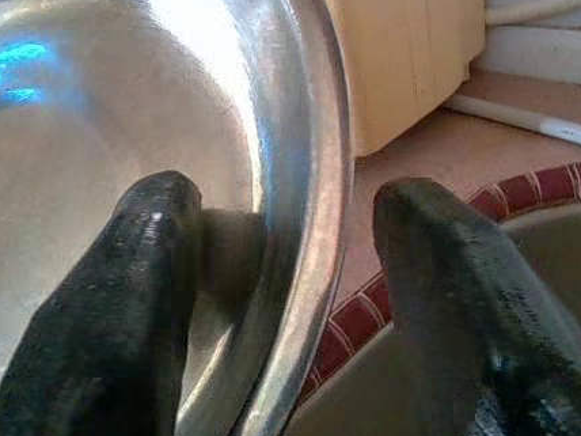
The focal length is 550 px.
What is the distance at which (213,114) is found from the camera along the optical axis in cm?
12.3

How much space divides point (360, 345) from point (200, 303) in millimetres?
145

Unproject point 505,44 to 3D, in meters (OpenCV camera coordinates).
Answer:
(0.149, -0.121, 0.375)

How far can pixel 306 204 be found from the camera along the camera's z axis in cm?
7.5

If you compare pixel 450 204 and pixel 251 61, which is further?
pixel 251 61

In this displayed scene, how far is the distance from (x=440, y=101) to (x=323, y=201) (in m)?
0.27

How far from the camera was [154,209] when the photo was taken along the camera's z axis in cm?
7.8

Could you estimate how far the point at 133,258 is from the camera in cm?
6.9

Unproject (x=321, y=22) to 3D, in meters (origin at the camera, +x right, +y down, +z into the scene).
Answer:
(0.005, -0.034, 0.091)

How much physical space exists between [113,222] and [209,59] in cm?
6.2

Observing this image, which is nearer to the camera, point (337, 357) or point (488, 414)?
point (488, 414)

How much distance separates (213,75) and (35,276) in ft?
0.21

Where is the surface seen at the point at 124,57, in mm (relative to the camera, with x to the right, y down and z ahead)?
(-44, -42, 137)

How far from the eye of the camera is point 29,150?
140 millimetres

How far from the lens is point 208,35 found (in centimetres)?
12.5

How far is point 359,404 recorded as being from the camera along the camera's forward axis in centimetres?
24.3

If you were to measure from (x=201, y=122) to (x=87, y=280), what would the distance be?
66 mm

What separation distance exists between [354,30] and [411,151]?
0.10m

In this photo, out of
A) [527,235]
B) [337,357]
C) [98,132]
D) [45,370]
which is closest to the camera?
[45,370]

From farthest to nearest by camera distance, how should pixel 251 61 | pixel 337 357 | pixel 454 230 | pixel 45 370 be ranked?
pixel 337 357 > pixel 251 61 > pixel 454 230 > pixel 45 370

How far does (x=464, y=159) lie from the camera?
0.31 m

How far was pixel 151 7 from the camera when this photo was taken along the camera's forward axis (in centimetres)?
13.6

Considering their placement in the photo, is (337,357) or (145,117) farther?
(337,357)
